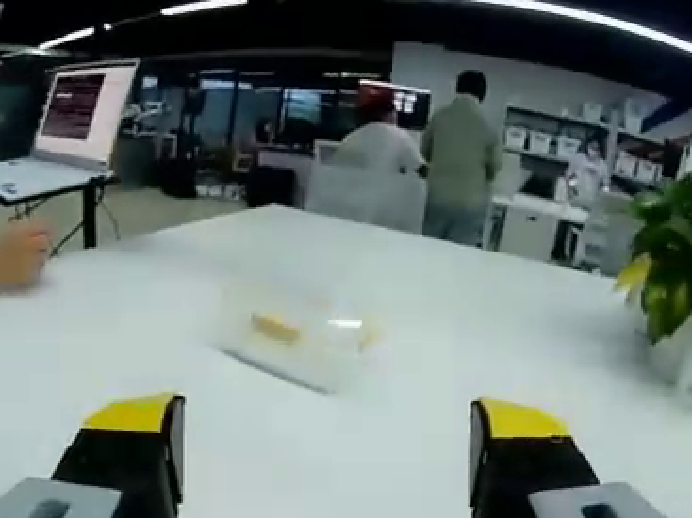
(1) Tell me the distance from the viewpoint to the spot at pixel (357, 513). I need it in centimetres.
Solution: Around 26.5 centimetres
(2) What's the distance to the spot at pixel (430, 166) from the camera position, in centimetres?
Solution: Around 251.8 centimetres
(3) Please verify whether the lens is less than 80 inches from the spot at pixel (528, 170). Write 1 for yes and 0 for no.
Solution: 0
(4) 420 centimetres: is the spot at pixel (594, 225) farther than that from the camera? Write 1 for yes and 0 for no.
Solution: 0
